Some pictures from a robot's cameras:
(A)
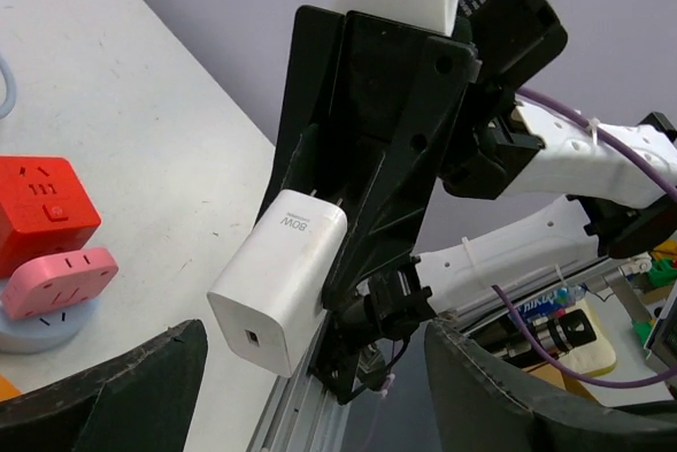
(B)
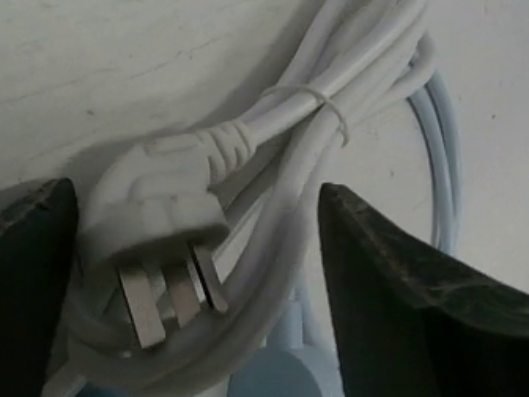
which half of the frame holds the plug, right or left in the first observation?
left

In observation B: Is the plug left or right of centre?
left

